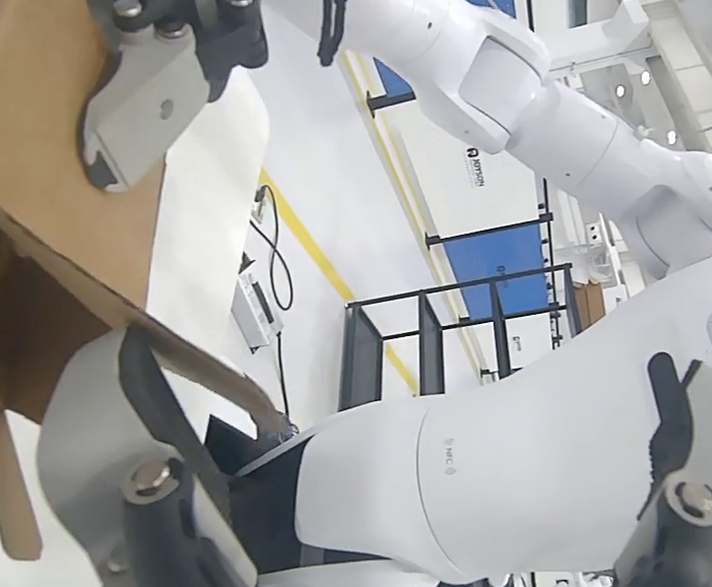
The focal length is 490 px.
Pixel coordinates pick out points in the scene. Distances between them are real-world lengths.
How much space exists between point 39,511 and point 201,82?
0.28 m

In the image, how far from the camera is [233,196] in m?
0.60

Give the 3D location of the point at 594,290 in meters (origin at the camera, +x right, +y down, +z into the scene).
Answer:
(0.960, -0.017, 1.859)

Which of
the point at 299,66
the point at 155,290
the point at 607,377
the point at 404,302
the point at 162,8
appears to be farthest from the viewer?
the point at 404,302

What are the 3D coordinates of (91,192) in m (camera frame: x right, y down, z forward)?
(-0.067, -0.026, 0.138)

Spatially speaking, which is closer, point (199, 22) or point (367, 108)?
point (199, 22)

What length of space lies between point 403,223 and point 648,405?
3.42 metres

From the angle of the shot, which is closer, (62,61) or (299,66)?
(62,61)

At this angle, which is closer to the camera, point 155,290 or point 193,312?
point 155,290

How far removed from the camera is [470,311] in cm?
386.5

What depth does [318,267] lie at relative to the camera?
223.2 centimetres

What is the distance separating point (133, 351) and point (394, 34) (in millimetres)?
336

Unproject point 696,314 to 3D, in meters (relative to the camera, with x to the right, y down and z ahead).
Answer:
(0.267, 0.014, 0.345)

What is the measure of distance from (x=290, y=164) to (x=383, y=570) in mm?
1910

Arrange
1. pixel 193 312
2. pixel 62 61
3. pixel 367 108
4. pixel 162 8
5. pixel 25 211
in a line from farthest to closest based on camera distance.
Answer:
pixel 367 108 → pixel 193 312 → pixel 162 8 → pixel 62 61 → pixel 25 211

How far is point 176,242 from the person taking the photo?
0.49 m

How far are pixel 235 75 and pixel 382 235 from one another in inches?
100.41

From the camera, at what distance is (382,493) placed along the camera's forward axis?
510 millimetres

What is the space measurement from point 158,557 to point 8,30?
108 mm

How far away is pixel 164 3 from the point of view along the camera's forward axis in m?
0.15

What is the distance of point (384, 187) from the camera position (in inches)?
135.07

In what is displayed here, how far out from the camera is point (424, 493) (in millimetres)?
481

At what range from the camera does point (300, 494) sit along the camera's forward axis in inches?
23.64
